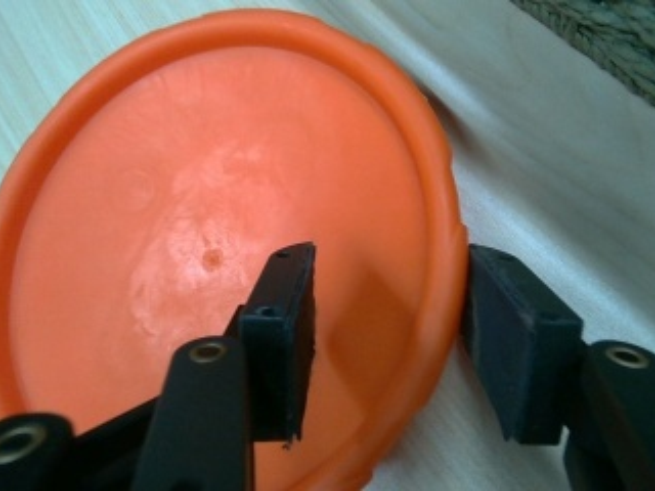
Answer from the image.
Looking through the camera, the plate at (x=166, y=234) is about 138 mm away.
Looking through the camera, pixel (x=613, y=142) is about 113 mm away.
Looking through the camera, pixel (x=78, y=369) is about 135 mm away.
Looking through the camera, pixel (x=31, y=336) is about 141 mm away.
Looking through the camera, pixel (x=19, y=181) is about 148 mm away.
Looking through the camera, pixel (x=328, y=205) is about 123 mm away.
